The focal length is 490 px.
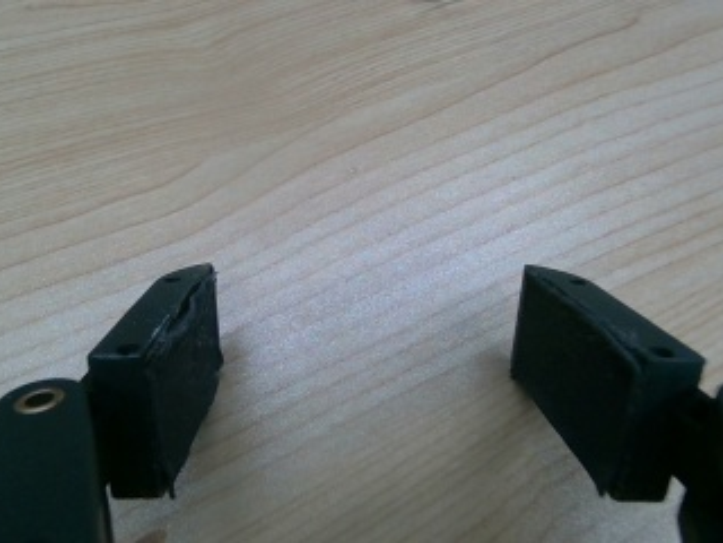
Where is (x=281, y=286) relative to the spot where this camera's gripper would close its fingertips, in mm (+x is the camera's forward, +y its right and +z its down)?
(0, -18, -4)

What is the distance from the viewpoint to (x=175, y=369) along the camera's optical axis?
71 millimetres

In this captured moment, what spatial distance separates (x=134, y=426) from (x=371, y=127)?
0.345ft

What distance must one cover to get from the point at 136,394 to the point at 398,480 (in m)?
0.055

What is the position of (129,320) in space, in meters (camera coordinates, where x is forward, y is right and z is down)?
(0.070, -0.034, 0.007)

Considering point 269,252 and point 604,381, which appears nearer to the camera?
point 604,381

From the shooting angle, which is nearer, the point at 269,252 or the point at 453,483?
the point at 453,483

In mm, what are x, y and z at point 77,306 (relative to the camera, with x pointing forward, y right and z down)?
(107, -65, 8)

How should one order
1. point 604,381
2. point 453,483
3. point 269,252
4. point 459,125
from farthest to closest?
point 459,125 → point 269,252 → point 453,483 → point 604,381

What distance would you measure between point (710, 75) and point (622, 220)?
0.071m

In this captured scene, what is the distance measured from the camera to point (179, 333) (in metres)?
0.072

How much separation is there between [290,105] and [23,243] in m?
0.081

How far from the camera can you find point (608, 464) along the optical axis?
0.221 ft

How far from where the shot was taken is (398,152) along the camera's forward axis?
5.43 inches

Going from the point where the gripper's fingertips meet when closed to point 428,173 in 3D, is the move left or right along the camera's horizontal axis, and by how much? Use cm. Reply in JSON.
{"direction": "right", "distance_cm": 1.8}

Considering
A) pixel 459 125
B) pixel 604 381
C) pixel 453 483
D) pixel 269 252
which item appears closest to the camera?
pixel 604 381

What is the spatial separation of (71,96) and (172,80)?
31 mm

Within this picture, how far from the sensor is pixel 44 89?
14.2 centimetres

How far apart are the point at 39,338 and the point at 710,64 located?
0.687 feet

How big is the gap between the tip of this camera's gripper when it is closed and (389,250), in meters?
0.016

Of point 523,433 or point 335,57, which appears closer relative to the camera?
point 523,433

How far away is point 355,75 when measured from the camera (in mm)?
153

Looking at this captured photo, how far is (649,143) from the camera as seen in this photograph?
0.479 ft

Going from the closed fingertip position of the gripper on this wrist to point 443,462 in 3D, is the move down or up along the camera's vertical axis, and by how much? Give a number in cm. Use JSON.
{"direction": "down", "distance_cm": 3.0}

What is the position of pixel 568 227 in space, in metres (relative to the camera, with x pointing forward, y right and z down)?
(0.129, 0.052, -0.011)

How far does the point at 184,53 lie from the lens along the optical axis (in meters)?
0.154

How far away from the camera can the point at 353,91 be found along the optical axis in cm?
14.9
